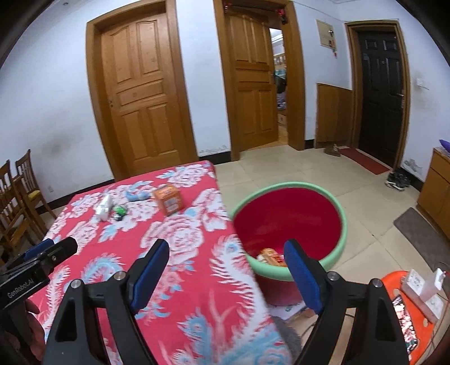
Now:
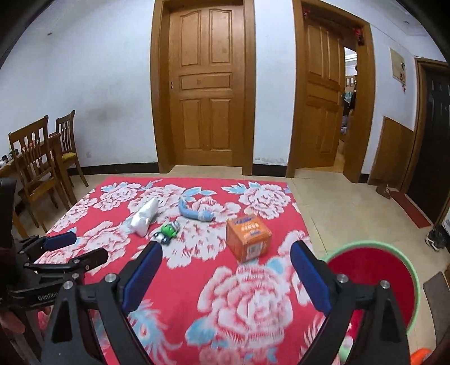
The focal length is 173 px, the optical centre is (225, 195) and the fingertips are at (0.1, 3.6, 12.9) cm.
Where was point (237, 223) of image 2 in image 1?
[157, 190]
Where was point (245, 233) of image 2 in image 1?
[161, 194]
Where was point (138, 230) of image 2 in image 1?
[102, 217]
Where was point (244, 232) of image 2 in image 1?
[160, 193]
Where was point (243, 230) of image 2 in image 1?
[160, 192]
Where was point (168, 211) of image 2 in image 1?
[120, 202]
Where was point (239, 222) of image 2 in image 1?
[159, 189]
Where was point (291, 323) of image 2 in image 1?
[202, 243]
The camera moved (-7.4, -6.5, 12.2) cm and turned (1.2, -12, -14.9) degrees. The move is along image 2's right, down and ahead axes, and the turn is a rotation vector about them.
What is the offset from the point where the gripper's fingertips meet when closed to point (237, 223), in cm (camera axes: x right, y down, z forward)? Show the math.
Same point in image 1: (157, 190)
Lens distortion: small
Corrected for the turn = (157, 190) rotated by (-1.2, 12, 14.9) degrees = (199, 182)
Parallax in y = 182 - 223 = -41 px
Pixels from centre = 182 - 195 = -13 px
Depth = (focal length * move down - pixels from centre * move ahead) / parallax = (173 * (-6.5) - (-13) * 12.2) / (-41) = (-1124.5 - (-158.6)) / (-41) = -965.9 / (-41) = 23.6 cm
Right of the camera = (x - centre x) * depth / focal length = (237 - 225) * 23.6 / 173 = 1.6 cm
Down from the camera = (y - centre y) * depth / focal length = (223 - 195) * 23.6 / 173 = 3.8 cm
From the fingertips = (right, down, depth) - fingertips = (1.6, 3.8, 23.6) - (0.1, 3.6, 12.9) = (1.5, 0.2, 10.7) cm
Between the fingers? no
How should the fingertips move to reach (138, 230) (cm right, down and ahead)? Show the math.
Same point in image 1: (102, 217)
Lens distortion: too large to triangulate
Depth ~ 25.2 cm
Right of the camera ~ -14.1 cm
Down from the camera ~ 5.7 cm
From the fingertips = (right, down, depth) - fingertips = (-14.1, 5.7, 25.2) - (0.1, 3.6, 12.9) = (-14.2, 2.1, 12.3) cm
Between the fingers? no
